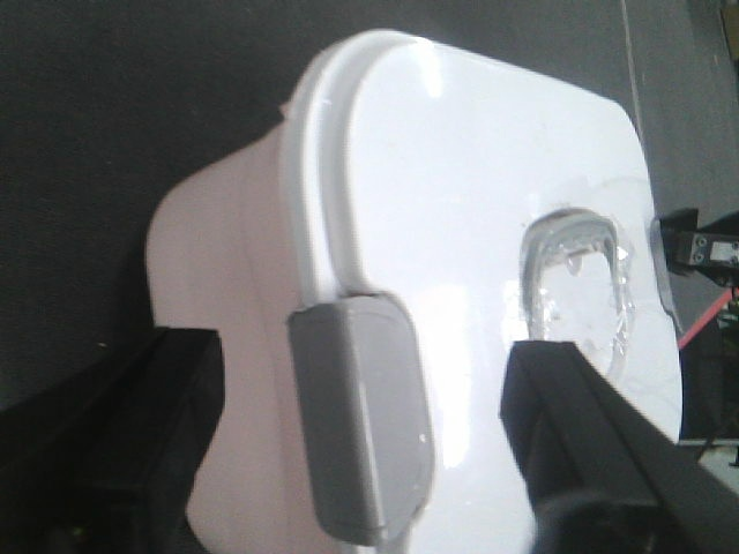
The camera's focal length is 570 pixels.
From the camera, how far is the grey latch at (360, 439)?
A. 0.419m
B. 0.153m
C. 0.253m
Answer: B
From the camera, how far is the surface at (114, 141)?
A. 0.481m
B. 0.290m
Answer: B
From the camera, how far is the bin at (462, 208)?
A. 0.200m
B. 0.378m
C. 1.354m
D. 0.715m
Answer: A
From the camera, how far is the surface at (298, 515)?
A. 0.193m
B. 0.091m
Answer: A
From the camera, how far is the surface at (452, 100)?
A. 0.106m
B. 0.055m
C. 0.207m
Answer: C
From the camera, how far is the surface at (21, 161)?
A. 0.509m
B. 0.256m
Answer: B
